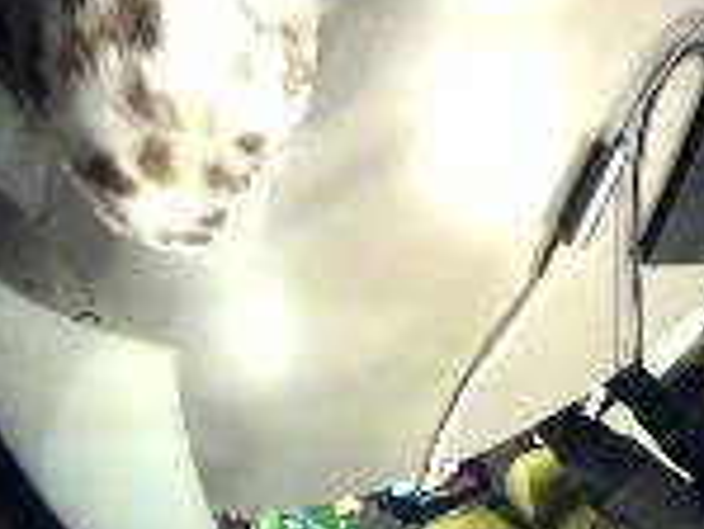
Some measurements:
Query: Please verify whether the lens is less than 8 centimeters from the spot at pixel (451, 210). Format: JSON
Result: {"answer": false}
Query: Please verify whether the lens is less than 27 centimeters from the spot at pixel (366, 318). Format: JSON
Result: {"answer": true}
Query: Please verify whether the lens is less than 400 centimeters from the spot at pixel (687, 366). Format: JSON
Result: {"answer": true}
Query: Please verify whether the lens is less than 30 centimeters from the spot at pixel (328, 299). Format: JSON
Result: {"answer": true}
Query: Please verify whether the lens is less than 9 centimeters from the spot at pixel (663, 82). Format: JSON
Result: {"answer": false}
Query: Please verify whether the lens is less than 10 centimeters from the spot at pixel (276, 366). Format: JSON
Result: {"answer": false}
